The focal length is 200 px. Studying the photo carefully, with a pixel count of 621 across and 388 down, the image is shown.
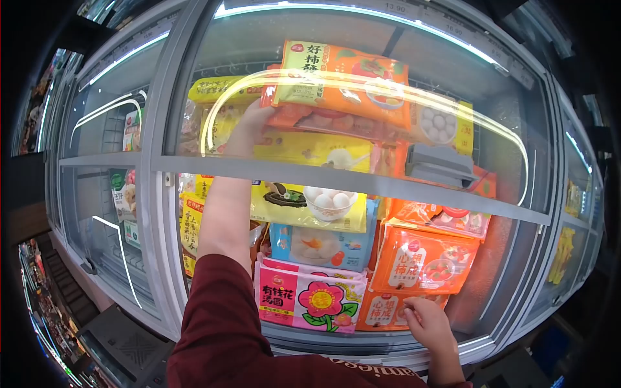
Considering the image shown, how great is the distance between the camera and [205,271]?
197mm

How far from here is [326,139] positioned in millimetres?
401

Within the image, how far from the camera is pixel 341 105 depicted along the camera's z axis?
336 millimetres

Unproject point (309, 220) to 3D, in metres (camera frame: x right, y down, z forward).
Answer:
(-0.009, 0.036, 0.411)

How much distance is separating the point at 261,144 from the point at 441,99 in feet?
1.403

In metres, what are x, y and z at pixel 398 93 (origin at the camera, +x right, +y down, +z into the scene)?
(0.173, -0.221, 0.334)

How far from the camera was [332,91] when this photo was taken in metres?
0.327

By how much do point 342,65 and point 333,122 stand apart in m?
0.122

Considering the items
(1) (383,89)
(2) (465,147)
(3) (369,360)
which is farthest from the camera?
(2) (465,147)

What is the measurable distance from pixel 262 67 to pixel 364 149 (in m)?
0.297

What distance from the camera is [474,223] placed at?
1.107 feet

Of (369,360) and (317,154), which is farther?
(317,154)

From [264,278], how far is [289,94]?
0.404 meters

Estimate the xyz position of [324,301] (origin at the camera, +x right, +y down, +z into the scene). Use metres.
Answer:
(0.026, 0.234, 0.433)

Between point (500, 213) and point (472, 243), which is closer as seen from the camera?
point (500, 213)

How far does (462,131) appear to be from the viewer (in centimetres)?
35.9

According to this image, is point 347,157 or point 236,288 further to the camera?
point 347,157

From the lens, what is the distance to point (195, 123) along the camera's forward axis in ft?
1.534

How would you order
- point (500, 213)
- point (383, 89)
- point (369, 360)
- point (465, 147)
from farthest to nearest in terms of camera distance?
point (465, 147) → point (383, 89) → point (369, 360) → point (500, 213)

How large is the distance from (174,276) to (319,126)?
1.240 feet

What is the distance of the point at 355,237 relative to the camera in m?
0.443

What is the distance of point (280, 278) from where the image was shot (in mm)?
441

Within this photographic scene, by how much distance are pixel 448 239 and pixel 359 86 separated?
375 mm
